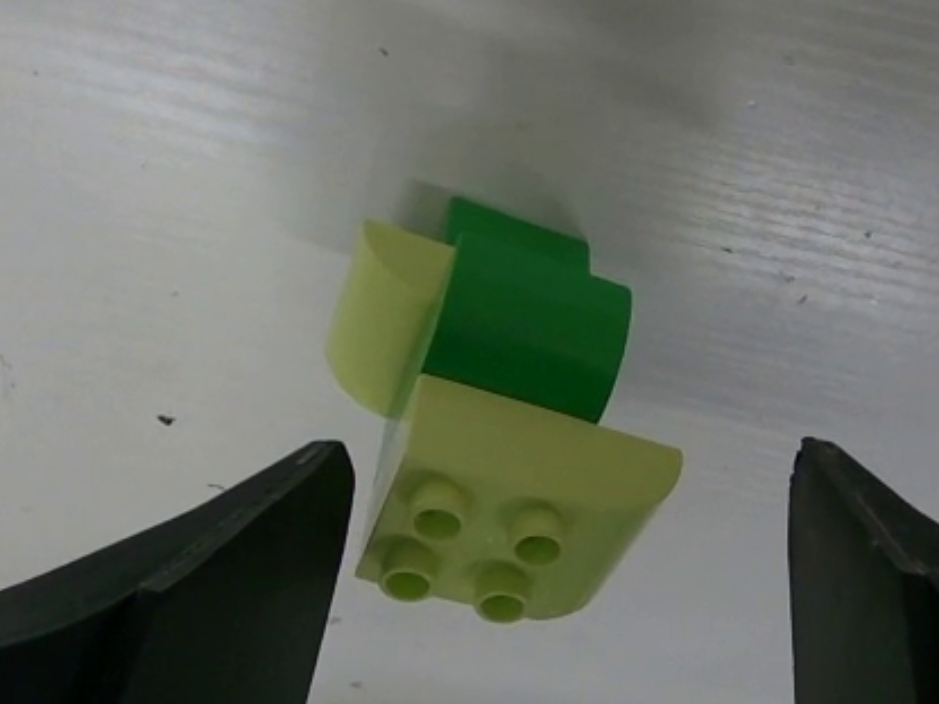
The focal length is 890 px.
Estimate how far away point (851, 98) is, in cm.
17.4
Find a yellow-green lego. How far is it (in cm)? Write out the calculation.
Pixel: (512, 503)
Opposite edges: (383, 478), (626, 549)
Span in pixels = sqrt((626 - 383)**2 + (549 - 478)**2) = 253 px
Physical span ~ 4.1 cm
Depth = focal length * physical span / span in pixels = 890 * 4.1 / 253 = 14.4 cm
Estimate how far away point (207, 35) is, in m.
0.164
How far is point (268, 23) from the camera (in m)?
0.163
